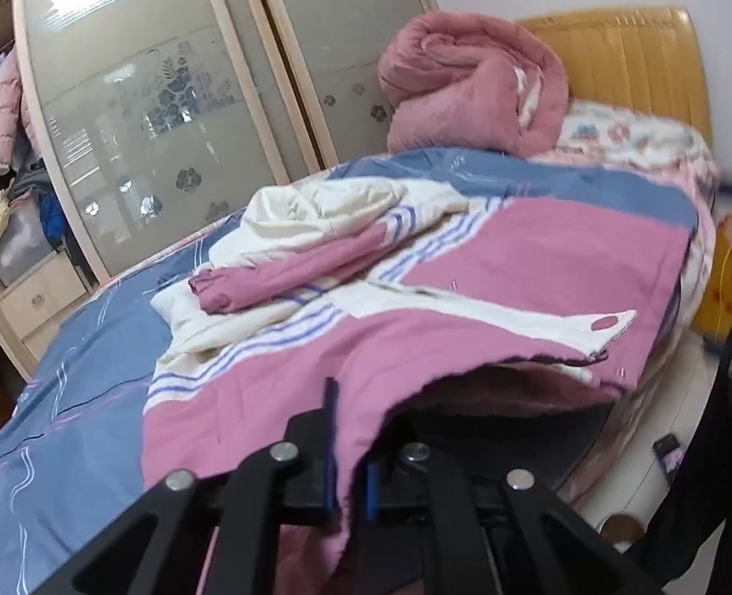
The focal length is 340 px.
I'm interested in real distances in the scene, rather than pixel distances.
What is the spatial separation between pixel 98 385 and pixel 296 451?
45.6cm

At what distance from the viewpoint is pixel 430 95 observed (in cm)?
93.4

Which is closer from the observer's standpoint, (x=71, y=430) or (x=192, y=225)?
(x=71, y=430)

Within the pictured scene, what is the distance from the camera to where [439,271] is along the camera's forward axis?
0.33m

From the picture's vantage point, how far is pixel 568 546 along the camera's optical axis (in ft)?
0.15

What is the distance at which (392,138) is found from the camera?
3.842 feet

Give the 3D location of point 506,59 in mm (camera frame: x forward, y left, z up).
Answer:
(827, -466, 764)

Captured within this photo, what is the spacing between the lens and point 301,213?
452 millimetres

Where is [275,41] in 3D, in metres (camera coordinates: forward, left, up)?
(1.006, 0.336, 0.996)

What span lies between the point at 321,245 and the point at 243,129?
0.93m

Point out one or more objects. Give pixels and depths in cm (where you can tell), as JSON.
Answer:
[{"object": "sliding-door wardrobe", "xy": [171, 97], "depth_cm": 88.5}, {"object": "rolled pink quilt", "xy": [468, 86], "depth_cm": 81.8}, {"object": "wooden headboard", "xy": [623, 59]}, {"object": "blue sheet", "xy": [71, 406], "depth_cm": 32.1}]

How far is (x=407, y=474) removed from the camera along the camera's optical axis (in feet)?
0.24

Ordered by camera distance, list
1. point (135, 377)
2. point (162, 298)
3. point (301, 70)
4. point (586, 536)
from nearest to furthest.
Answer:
point (586, 536) < point (135, 377) < point (162, 298) < point (301, 70)

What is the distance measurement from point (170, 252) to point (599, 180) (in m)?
1.16

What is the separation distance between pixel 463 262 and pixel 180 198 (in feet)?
3.55

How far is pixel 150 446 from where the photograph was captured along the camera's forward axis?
0.697 feet

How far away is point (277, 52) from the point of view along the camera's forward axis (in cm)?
103.0

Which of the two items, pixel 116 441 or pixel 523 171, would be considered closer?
pixel 116 441
